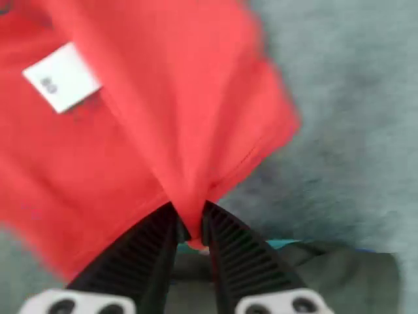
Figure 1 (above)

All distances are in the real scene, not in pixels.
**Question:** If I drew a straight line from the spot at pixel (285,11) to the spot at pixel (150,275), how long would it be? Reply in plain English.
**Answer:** That's roughly 164 mm.

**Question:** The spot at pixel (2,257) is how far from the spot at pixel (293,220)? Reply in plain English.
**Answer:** My estimate is 205 mm.

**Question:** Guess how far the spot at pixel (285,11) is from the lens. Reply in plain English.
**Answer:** Its depth is about 177 mm.

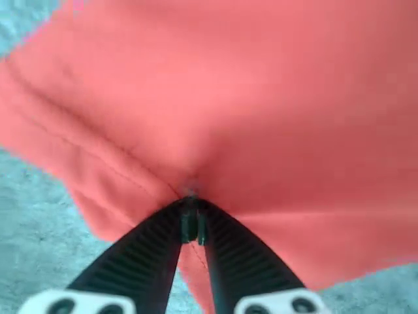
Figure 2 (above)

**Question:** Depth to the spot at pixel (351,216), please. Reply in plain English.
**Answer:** Approximately 140 mm.

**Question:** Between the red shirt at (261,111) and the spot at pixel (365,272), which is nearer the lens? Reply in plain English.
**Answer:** The red shirt at (261,111).

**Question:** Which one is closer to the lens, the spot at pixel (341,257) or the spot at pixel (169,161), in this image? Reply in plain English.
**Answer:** the spot at pixel (169,161)

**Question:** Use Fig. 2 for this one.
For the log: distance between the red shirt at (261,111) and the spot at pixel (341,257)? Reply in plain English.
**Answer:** It's about 93 mm.

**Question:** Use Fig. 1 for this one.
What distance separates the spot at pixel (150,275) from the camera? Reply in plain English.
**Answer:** Estimated at 87 mm.

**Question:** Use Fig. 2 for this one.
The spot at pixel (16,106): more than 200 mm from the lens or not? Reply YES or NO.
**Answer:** NO

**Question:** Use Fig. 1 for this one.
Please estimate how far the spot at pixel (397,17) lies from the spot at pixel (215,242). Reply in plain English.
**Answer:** Approximately 194 mm.

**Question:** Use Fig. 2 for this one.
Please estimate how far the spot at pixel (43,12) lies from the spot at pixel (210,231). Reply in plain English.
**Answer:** They're about 90 mm apart.

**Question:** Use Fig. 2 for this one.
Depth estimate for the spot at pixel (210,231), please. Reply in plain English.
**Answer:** Close to 110 mm.

